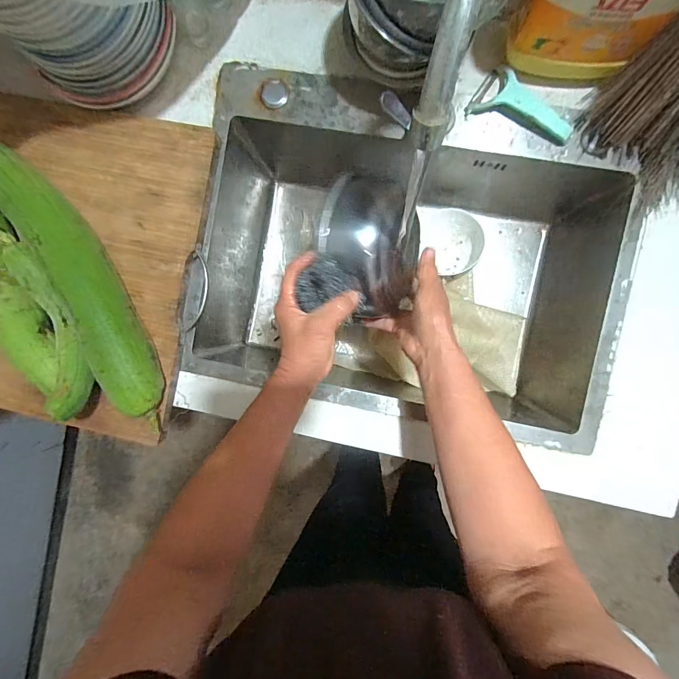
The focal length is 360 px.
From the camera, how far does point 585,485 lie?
53.7 cm

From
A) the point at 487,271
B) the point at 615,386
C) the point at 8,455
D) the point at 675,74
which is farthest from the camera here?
the point at 8,455

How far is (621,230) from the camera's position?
1.483 feet

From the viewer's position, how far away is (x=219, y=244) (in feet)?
1.729

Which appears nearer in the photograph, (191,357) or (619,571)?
(191,357)

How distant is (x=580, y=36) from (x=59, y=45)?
555 mm

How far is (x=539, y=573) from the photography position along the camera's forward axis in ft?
0.921

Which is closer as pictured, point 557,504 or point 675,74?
point 675,74

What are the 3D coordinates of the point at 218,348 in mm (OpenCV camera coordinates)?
(-201, 15, 591)

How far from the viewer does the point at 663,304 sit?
0.502m

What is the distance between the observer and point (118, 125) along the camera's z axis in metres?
0.472

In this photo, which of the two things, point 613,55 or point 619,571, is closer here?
point 613,55

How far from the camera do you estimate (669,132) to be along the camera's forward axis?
0.395m

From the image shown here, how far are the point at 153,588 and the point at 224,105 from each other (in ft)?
1.818

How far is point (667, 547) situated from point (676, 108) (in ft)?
4.535

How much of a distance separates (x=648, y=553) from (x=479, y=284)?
1.192m

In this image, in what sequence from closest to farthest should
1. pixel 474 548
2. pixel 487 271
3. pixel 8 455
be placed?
pixel 474 548 → pixel 487 271 → pixel 8 455

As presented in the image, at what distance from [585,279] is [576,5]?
31.4cm

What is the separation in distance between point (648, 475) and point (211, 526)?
0.562m

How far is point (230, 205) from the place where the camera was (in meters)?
0.534

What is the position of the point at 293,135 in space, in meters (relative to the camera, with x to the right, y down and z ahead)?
(-0.077, -0.342, 0.599)

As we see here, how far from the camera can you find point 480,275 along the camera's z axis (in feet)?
2.218

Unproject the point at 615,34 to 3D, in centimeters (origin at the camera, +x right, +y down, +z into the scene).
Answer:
(28.1, -31.0, 36.3)
